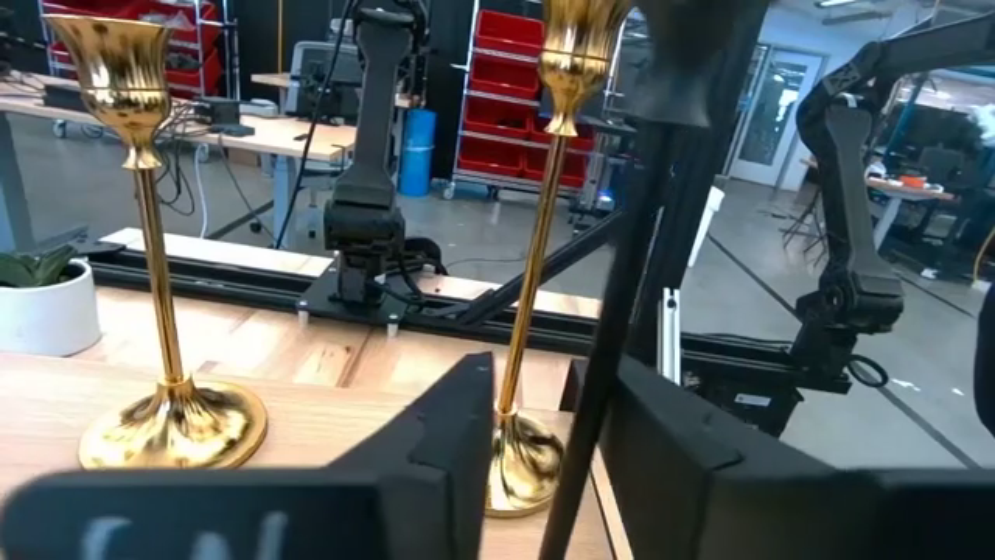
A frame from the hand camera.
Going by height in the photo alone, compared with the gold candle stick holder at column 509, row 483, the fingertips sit higher.
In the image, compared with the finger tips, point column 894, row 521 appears lower.
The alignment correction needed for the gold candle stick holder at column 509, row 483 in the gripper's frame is 0.7 cm to the left and 9.9 cm down.
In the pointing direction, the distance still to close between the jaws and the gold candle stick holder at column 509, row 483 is 7.8 cm.
